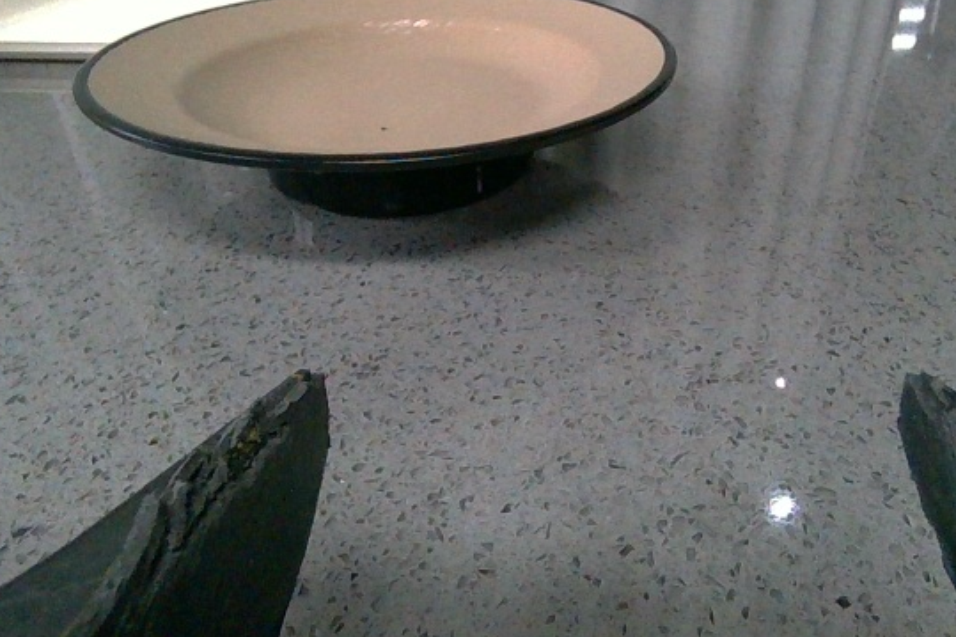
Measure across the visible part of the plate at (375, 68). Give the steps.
True size ≈ 18.8 cm
Opposite edges: (77, 102), (651, 102)
Apparent size = 651 - 77 = 574 px
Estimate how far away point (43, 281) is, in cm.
22.3
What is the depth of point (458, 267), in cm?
23.1
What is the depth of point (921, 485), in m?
0.10
